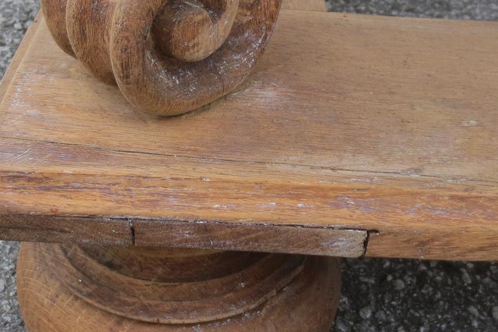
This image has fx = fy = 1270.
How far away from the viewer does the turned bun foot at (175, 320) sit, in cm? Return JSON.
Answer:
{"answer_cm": 41.2}
